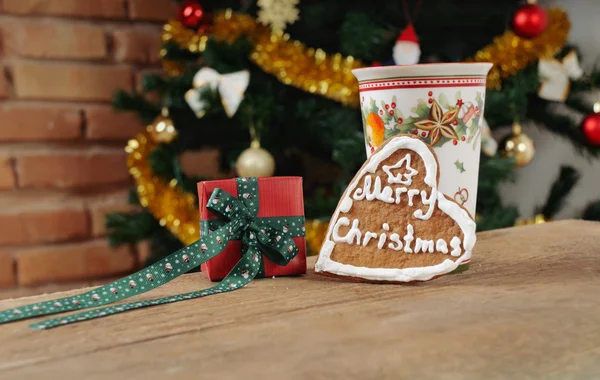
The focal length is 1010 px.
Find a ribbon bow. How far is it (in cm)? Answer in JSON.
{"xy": [224, 87], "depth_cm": 157.5}
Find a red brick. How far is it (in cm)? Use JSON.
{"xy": [69, 81], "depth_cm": 179.7}
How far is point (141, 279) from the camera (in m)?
1.01
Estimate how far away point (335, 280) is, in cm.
104.5
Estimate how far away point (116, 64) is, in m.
1.85
